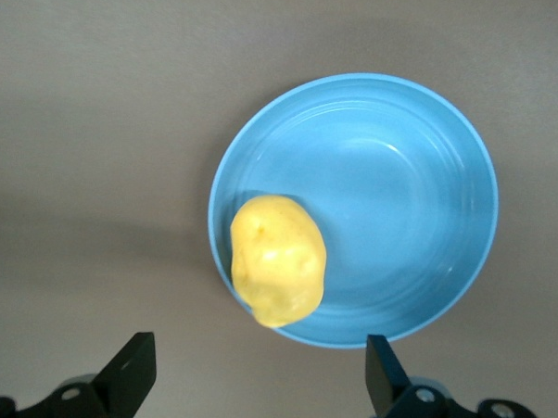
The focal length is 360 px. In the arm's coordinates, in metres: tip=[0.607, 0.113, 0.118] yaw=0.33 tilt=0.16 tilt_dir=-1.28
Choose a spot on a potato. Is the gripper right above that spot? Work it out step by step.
Potato: pixel (277, 259)
Where the gripper would land: (270, 277)
Error right in the image ≈ 0.005 m
Error up in the image ≈ 0.012 m
Image right, in the arm's axes = (cos(yaw), sin(yaw)) = (cos(0.33), sin(0.33)) = (0.946, 0.324)
Image up, in the arm's axes = (-sin(yaw), cos(yaw)) = (-0.324, 0.946)
Move = error right · image right + error up · image up = 0.005 · (0.946, 0.324) + 0.012 · (-0.324, 0.946) = (0.001, 0.013) m
Goal = tip + move = (0.607, 0.113) + (0.001, 0.013) = (0.608, 0.126) m
Distance to move = √(0.001² + 0.013²) = 0.013 m
Lined up (within 0.02 m)? 0.013 < 0.02, so yes
